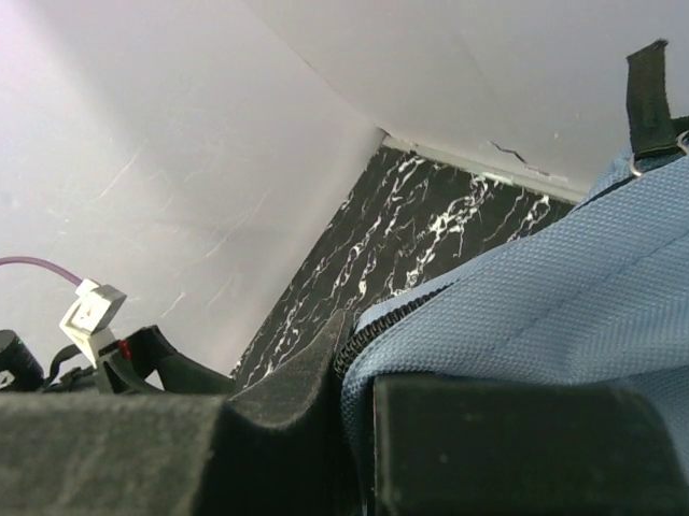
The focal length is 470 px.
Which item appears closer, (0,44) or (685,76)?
(685,76)

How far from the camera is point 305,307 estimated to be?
0.813 meters

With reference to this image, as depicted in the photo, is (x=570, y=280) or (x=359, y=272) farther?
(x=359, y=272)

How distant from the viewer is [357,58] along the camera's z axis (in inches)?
25.89

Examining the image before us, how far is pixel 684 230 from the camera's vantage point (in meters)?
0.097

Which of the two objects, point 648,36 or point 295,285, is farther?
point 295,285

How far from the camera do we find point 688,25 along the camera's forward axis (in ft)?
0.890

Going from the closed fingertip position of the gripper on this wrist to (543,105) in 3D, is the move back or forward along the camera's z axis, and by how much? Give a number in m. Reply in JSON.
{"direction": "forward", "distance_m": 0.310}

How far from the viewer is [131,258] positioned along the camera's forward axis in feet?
2.537

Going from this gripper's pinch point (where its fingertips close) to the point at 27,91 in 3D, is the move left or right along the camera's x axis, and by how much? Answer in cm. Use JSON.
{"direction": "left", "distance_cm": 41.2}

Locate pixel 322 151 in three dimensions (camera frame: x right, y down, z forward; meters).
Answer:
(-0.039, -0.199, 0.876)

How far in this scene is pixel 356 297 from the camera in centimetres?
73.3

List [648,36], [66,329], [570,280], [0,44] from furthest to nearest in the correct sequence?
[0,44] → [66,329] → [648,36] → [570,280]

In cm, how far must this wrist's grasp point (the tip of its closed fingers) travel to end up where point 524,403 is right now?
11.7

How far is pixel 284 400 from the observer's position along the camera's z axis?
7.4cm

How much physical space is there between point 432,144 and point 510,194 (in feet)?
0.669

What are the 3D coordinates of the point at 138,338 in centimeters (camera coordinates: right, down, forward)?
(-22.5, 8.8, 53.0)

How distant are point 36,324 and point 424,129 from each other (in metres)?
0.665

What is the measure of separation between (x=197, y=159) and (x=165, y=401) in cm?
78.7

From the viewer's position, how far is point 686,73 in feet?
0.999

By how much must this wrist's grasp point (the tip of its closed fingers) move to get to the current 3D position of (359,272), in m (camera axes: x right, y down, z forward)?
(0.020, 0.004, 0.607)

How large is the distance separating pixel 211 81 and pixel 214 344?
18.46 inches

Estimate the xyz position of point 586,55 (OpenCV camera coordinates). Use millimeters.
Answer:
(191, -161, 354)

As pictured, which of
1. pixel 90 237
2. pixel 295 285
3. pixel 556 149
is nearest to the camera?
pixel 556 149

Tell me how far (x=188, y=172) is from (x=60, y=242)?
0.209m

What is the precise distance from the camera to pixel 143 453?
0.032 meters
